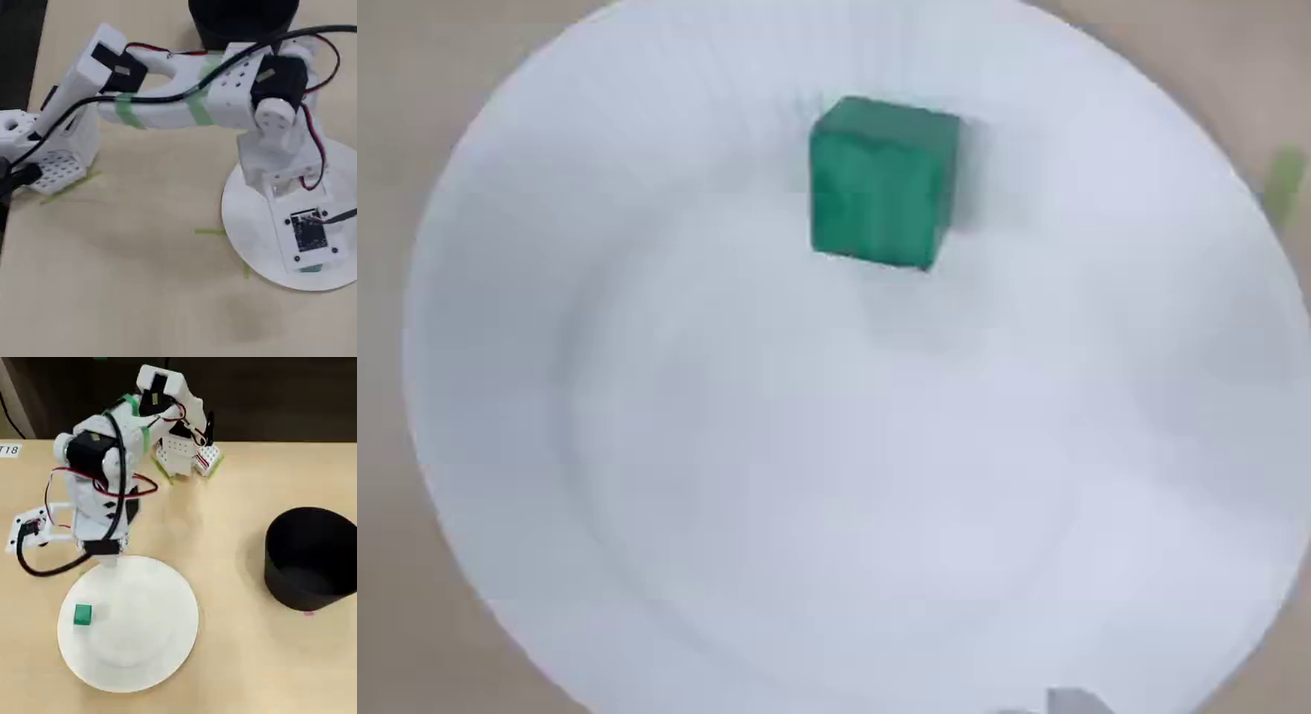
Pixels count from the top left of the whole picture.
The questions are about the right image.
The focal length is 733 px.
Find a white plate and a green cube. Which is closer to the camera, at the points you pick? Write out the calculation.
White plate: pixel (671, 522), depth: about 17.2 cm
Green cube: pixel (881, 181), depth: about 10.9 cm
Comparison: 10.9 < 17.2
Closer to the camera: green cube
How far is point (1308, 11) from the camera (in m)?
0.116
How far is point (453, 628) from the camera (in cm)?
20.3
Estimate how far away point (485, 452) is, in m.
0.165
